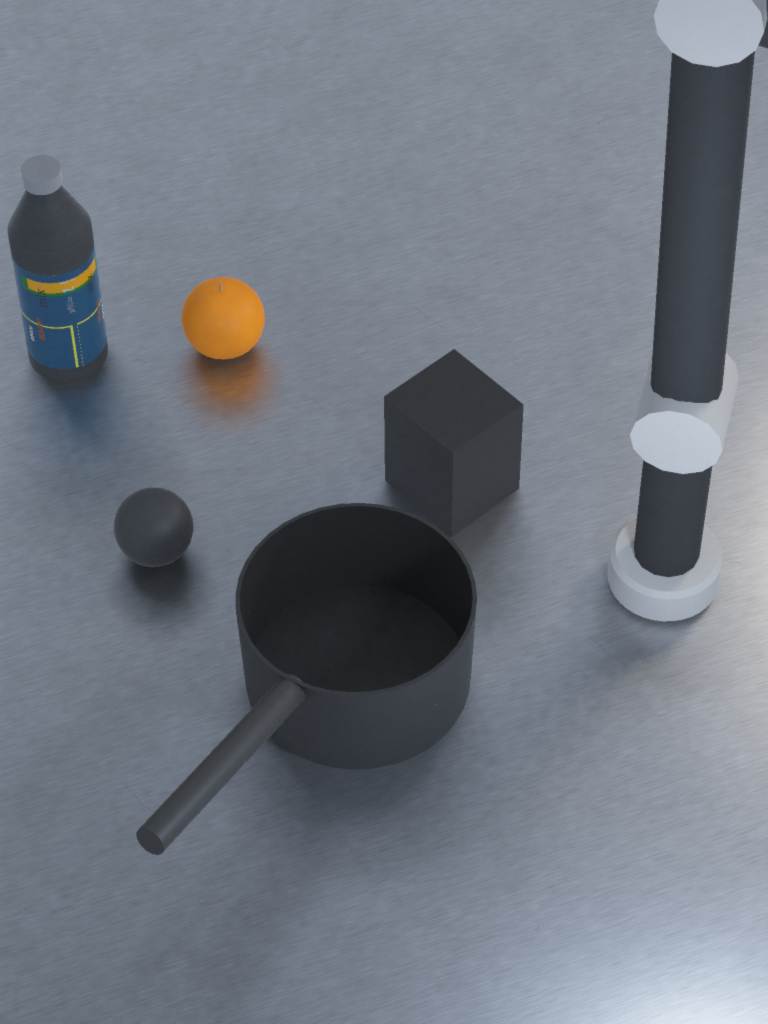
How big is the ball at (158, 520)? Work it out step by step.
Physical span ≈ 5.8 cm
Endpoints: (125, 554), (180, 499)
Span in the image = √((180 − 125)² + (554 − 499)²) = 78 px
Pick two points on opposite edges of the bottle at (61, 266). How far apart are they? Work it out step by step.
Physical span ≈ 6.4 cm
Endpoints: (14, 274), (96, 261)
Span in the image = √((96 − 14)² + (274 − 261)²) = 83 px
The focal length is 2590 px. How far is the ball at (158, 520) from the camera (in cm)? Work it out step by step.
Distance = focal length × physical span / span in the image = 2590 × 5.8 / 78 = 192.6 cm
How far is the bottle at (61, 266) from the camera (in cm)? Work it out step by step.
Distance = focal length × physical span / span in the image = 2590 × 6.4 / 83 = 199.7 cm
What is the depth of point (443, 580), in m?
1.89
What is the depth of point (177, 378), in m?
2.08
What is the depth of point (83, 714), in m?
1.87
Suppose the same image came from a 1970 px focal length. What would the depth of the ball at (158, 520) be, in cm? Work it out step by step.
Distance = focal length × physical span / span in the image = 1970 × 5.8 / 78 = 146.5 cm
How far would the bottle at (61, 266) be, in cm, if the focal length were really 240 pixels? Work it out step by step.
Distance = focal length × physical span / span in the image = 240 × 6.4 / 83 = 18.5 cm
